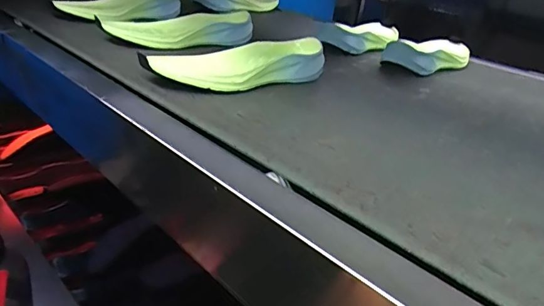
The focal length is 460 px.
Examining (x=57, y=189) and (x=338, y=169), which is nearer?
(x=338, y=169)

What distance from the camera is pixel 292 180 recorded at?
39.5 cm

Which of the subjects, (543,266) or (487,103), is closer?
(543,266)

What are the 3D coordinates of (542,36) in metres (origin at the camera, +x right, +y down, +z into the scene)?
(1.049, -0.454, 1.775)

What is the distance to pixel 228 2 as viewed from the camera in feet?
3.823

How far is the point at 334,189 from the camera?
37.8 cm

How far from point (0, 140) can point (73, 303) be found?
832 mm

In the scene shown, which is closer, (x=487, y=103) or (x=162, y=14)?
(x=487, y=103)

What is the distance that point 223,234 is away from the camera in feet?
2.113

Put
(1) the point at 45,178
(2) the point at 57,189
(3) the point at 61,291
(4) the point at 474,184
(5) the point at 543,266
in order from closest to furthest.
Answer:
(5) the point at 543,266 → (4) the point at 474,184 → (3) the point at 61,291 → (2) the point at 57,189 → (1) the point at 45,178

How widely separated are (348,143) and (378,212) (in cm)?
12.3

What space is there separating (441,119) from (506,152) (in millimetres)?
97

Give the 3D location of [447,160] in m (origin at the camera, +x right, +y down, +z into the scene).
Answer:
(0.176, 0.007, 0.457)

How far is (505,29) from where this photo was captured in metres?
1.926

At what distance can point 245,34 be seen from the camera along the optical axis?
847 mm

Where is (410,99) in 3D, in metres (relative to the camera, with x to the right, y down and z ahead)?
(0.200, -0.077, 0.661)

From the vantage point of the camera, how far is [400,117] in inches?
22.34

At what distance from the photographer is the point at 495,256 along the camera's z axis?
0.317m

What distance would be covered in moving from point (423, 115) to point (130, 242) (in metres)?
0.611

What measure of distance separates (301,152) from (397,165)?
92mm

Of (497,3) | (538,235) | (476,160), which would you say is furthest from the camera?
(497,3)

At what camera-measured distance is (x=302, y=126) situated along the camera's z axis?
0.499 m

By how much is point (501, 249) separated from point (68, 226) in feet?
3.753
